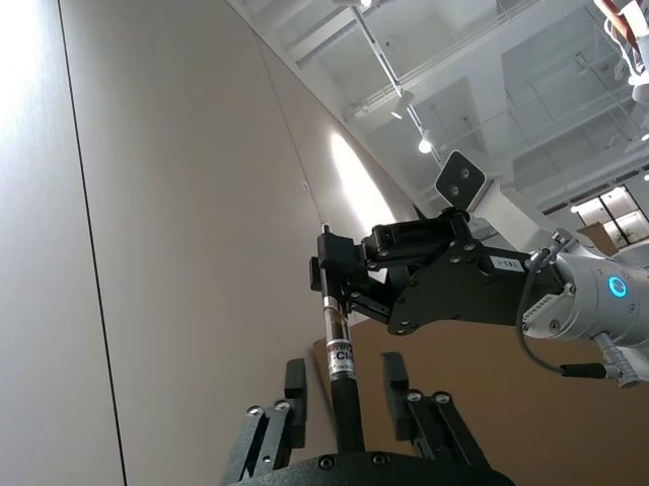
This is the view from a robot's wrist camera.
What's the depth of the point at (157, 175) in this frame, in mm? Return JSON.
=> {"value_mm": 171}
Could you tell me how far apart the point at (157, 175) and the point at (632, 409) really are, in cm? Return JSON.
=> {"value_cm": 21.8}
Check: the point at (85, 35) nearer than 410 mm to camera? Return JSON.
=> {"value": true}
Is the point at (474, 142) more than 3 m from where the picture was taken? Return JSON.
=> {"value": false}
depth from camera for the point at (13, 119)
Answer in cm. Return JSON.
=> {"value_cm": 12.0}
